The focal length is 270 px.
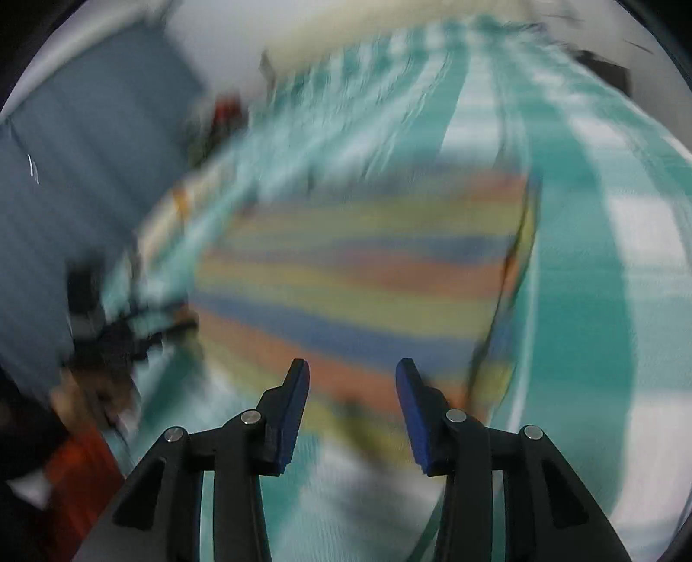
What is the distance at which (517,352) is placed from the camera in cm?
11.5

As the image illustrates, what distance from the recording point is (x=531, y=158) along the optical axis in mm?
178

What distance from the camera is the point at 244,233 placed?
1.085 feet

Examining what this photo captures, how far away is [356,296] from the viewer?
0.596 ft

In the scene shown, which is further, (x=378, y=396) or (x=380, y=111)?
(x=380, y=111)

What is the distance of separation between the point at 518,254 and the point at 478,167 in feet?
0.353

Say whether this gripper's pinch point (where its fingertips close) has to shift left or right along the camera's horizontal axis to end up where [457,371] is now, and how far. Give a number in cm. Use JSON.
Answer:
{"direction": "right", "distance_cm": 5.4}

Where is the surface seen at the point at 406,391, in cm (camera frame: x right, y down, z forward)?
(2.3, 3.8, 10.0)

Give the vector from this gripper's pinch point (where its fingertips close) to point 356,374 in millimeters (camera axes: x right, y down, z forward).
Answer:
(3, 9, 21)

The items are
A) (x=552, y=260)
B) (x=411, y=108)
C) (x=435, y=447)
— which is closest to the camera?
(x=435, y=447)

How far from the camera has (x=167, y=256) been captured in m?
0.473

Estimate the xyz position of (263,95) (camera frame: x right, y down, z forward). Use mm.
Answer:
(-721, -1676, 1678)

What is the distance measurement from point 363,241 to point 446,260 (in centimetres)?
7.3

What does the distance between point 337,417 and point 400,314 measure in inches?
2.80

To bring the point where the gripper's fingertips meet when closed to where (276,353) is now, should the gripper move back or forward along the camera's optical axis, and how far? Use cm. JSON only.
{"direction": "forward", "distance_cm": 5.6}

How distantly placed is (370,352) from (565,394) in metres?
0.113

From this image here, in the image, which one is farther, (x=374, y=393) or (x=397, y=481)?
(x=374, y=393)

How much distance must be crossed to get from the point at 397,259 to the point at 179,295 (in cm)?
31.5

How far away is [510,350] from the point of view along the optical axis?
11.7 centimetres

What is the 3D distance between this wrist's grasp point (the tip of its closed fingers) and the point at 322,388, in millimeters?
36

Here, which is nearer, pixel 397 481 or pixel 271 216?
pixel 397 481

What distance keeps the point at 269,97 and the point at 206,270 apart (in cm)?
149.2

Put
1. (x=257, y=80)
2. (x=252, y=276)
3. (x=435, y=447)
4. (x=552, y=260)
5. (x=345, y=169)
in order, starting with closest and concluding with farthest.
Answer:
(x=435, y=447) → (x=552, y=260) → (x=252, y=276) → (x=345, y=169) → (x=257, y=80)

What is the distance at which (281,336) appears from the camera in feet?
0.632

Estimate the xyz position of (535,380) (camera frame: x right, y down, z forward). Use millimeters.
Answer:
(93, 42, 104)

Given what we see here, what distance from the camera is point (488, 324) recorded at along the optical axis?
0.422ft

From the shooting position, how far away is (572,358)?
9.8 centimetres
